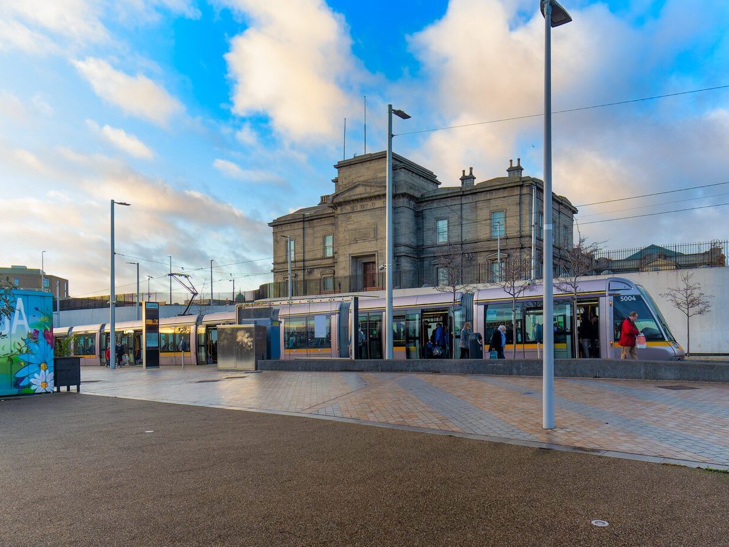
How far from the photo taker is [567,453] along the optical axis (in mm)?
6916

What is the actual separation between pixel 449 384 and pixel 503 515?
35.1 feet

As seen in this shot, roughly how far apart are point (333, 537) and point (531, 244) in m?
43.4

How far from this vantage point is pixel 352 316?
24378 mm

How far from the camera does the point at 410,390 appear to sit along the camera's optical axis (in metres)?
13.9

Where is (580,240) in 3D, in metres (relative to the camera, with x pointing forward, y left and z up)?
(27.89, -11.86, 1.80)

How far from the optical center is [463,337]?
70.5 ft

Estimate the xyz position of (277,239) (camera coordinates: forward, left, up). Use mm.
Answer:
(59454, 10036, 3856)

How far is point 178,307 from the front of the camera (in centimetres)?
6641

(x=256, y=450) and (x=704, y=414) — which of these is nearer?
(x=256, y=450)

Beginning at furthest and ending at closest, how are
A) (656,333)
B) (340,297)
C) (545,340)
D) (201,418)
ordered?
1. (340,297)
2. (656,333)
3. (201,418)
4. (545,340)

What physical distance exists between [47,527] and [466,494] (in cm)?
394

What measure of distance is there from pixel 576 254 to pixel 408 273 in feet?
82.5

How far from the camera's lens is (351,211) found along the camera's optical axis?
170 feet

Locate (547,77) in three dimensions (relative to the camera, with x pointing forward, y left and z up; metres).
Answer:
(9.30, -3.33, 3.56)

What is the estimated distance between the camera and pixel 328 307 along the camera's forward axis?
26251 mm

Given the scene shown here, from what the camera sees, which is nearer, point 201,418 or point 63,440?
point 63,440

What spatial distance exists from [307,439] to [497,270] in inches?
1381

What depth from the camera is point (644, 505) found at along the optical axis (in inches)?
190

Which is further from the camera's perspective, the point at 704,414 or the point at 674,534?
the point at 704,414

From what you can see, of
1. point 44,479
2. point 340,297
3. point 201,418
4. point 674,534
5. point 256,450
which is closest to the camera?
point 674,534

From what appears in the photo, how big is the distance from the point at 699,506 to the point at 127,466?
655 cm

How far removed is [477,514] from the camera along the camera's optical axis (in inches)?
184
